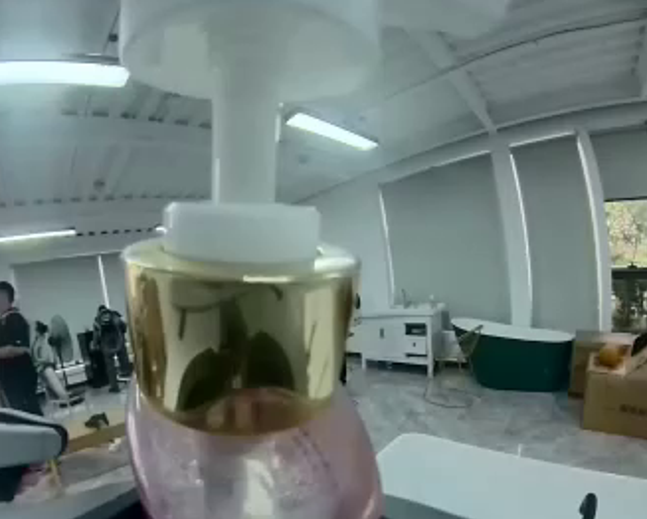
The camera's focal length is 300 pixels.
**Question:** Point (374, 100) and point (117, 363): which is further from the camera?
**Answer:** point (117, 363)

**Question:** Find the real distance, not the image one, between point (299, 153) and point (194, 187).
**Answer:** 1.55 metres

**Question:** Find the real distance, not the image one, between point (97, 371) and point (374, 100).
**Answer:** 5.50 metres

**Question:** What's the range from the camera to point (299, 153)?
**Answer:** 3.84 metres

